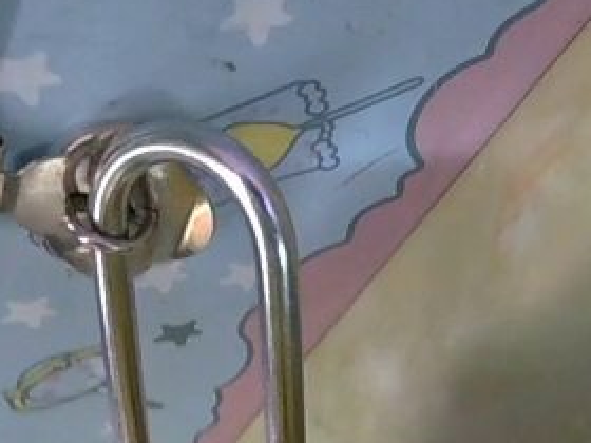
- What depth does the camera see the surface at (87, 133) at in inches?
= 3.4
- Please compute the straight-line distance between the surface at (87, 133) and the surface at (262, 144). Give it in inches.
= 0.8
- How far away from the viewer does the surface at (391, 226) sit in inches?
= 4.4
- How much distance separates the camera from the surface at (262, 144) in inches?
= 3.8
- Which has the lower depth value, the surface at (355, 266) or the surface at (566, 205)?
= surface at (566, 205)
